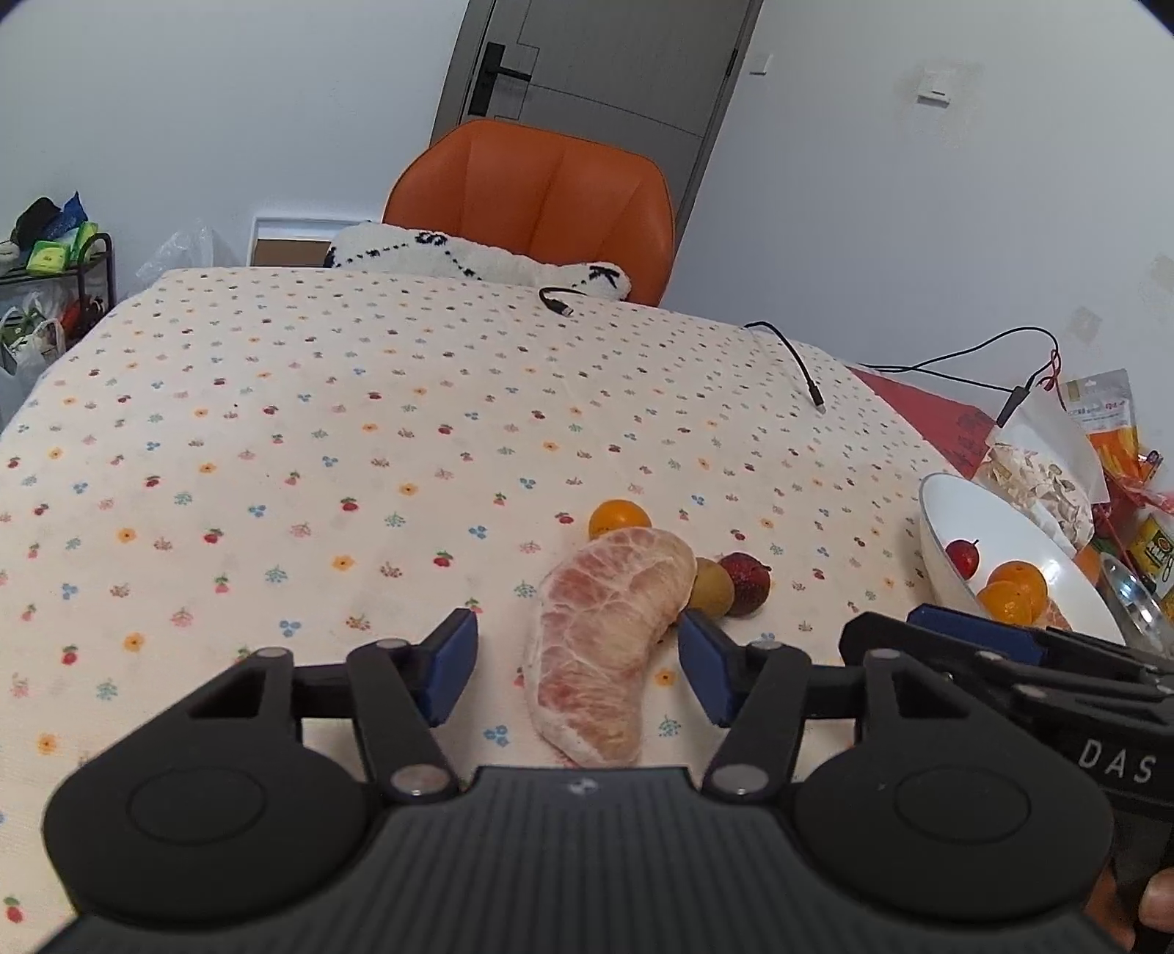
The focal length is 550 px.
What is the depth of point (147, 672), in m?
0.117
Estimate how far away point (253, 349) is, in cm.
27.1
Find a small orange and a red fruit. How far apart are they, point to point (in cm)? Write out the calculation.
Small orange: at (613, 514), depth ≈ 20.9 cm
Red fruit: at (752, 577), depth ≈ 20.5 cm
Gap across the image ≈ 6.0 cm
Depth gap = 20.9 − 20.5 = 0.4 cm
Distance = √(gap across the image² + depth gap²) = √(6.0² + 0.4²) = 6.0 cm
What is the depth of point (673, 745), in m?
0.156
